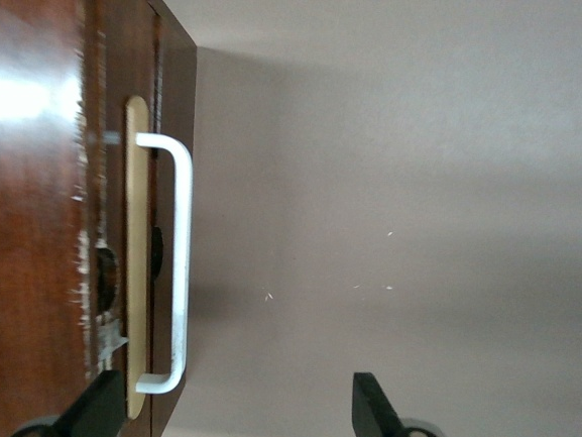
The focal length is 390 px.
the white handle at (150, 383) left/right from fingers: left by 6.3 cm
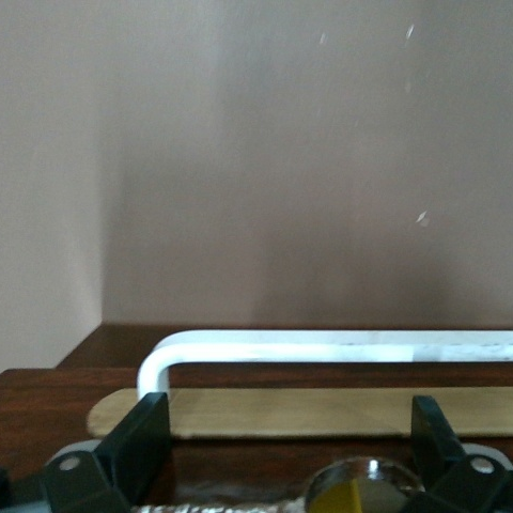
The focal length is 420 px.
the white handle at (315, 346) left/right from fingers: right by 1.0 cm
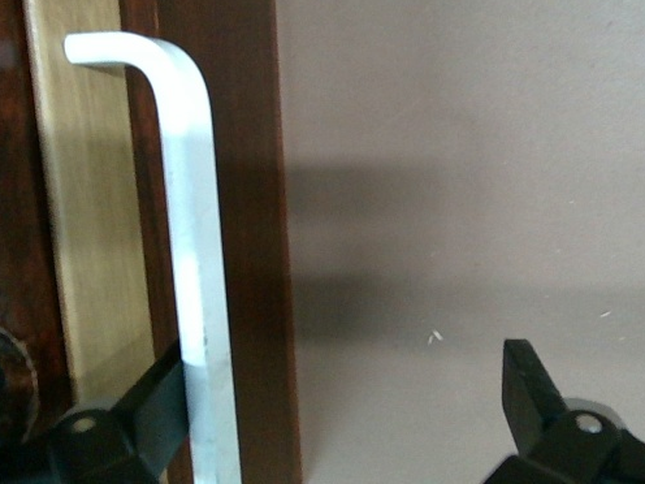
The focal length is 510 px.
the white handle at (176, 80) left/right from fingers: left by 4.2 cm
